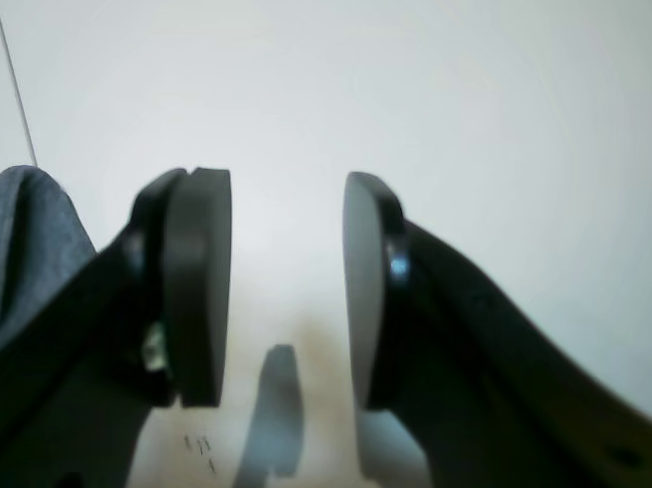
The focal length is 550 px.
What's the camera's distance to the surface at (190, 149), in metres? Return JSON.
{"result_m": 0.234}
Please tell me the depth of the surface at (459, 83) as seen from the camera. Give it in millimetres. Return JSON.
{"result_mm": 254}
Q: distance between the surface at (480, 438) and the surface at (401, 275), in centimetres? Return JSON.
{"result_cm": 2.7}
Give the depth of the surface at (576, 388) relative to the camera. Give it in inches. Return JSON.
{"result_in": 2.6}
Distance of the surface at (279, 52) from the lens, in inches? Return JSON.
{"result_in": 9.8}
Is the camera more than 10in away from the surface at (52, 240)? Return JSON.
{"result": false}
